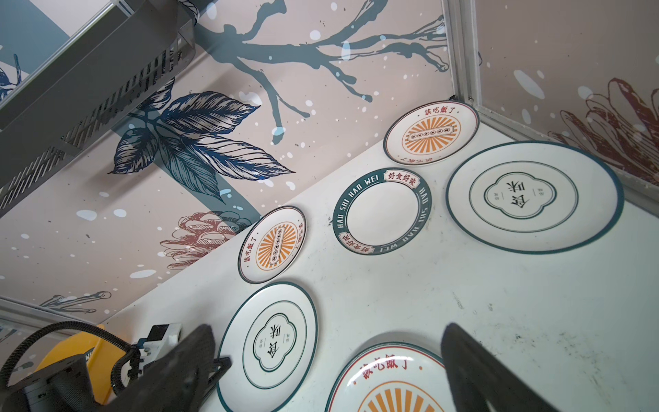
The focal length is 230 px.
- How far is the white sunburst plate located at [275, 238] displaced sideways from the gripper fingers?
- 114 millimeters left
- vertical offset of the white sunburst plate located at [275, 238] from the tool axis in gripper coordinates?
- 215 millimeters down
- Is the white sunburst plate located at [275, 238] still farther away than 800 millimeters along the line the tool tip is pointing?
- no
